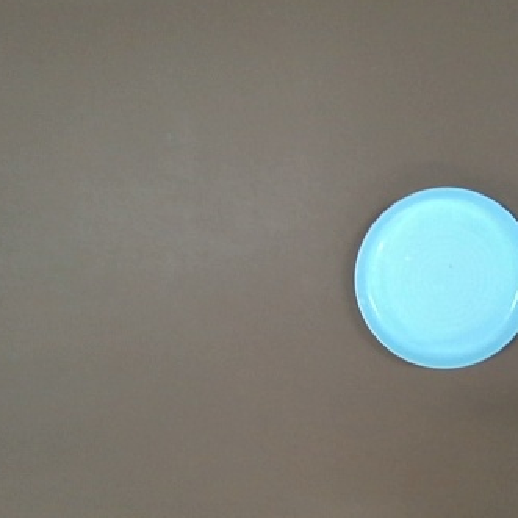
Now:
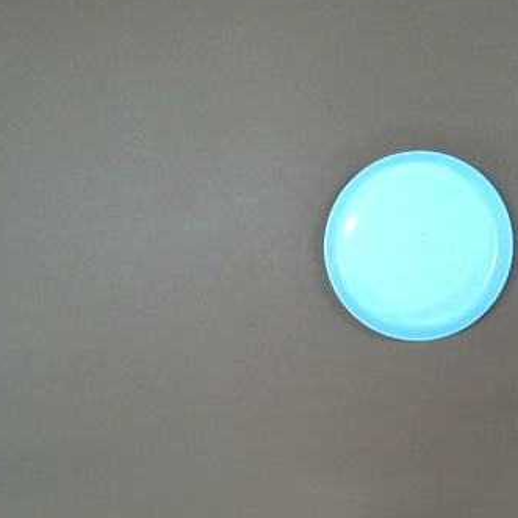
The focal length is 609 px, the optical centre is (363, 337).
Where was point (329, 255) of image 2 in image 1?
[359, 283]
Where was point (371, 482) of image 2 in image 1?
[387, 501]
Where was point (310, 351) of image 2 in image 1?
[335, 372]
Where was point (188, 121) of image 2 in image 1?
[229, 147]
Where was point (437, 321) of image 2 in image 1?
[459, 351]
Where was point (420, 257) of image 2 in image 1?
[445, 288]
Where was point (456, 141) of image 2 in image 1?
[485, 179]
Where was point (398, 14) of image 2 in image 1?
[436, 56]
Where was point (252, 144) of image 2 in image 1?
[290, 173]
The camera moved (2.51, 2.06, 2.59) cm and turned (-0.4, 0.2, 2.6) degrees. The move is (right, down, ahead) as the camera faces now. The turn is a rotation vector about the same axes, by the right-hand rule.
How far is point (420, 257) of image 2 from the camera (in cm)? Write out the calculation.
Same point in image 1: (445, 288)
Lens distortion: small
With the camera's turn undone = (445, 288) rotated by (0.4, -0.2, -2.6) degrees = (440, 280)
Parallax in y = 280 - 257 = 23 px
Pixels from centre = 280 - 337 = -57 px
Depth = (focal length * move down - pixels from centre * move ahead) / parallax = (609 * 2.06 - (-57) * 2.59) / 23 = (1254.54 - (-147.63)) / 23 = 1402.17 / 23 = 61.0 cm
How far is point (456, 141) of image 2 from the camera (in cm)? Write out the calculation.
Same point in image 1: (485, 179)
Lens distortion: small
With the camera's turn undone = (485, 179) rotated by (0.4, -0.2, -2.6) degrees = (476, 169)
Parallax in y = 169 - 141 = 28 px
Pixels from centre = 169 - 337 = -168 px
Depth = (focal length * move down - pixels from centre * move ahead) / parallax = (609 * 2.06 - (-168) * 2.59) / 28 = (1254.54 - (-435.12)) / 28 = 1689.66 / 28 = 60.3 cm
